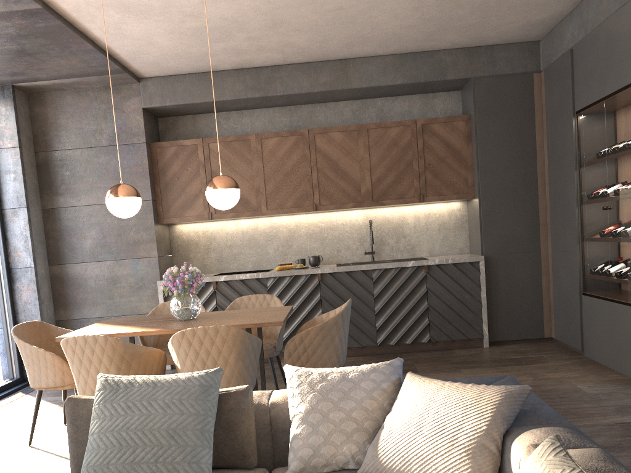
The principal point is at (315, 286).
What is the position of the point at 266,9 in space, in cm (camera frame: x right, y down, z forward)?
(-38, -214, 421)

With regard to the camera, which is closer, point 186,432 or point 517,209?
point 186,432

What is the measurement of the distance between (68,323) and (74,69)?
2594 millimetres

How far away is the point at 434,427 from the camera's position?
1.87 meters

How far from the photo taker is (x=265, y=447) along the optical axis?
232 cm

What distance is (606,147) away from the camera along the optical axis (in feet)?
14.2

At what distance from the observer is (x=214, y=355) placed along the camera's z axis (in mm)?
3029

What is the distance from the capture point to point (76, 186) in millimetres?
5750

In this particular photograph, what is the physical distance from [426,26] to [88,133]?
11.6ft

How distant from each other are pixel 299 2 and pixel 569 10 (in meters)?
2.40

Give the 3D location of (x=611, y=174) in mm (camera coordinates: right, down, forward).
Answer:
(2331, -880, 4285)

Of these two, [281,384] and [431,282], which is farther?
[431,282]

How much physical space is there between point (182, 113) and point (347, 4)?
2.51m

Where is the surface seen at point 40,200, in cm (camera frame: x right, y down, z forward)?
(-291, -91, 578)

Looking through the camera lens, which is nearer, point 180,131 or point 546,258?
point 546,258

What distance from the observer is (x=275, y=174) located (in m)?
5.80

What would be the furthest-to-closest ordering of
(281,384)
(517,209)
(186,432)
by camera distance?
(517,209)
(281,384)
(186,432)

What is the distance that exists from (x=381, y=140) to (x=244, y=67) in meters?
1.58

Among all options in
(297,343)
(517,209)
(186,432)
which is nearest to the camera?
(186,432)

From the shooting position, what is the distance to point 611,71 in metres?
4.15

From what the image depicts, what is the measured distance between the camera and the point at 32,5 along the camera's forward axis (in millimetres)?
3734

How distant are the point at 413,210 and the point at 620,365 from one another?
8.76 feet

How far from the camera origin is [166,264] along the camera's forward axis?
6038mm
